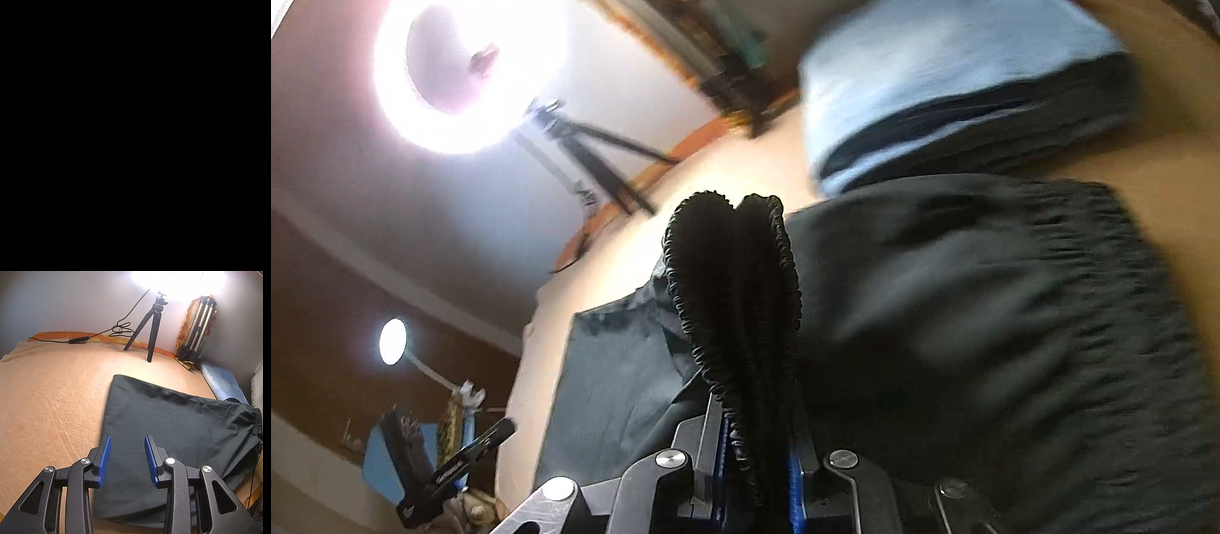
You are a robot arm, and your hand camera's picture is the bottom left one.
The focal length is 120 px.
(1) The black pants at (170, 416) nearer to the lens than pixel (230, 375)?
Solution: yep
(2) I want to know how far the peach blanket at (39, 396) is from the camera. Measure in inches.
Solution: approximately 7.1in
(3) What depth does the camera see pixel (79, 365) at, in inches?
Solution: approximately 10.3in
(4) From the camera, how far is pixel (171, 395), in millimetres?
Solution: approximately 250mm
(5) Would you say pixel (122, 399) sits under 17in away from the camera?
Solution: yep
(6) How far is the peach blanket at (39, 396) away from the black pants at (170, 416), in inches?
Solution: approximately 9.9in
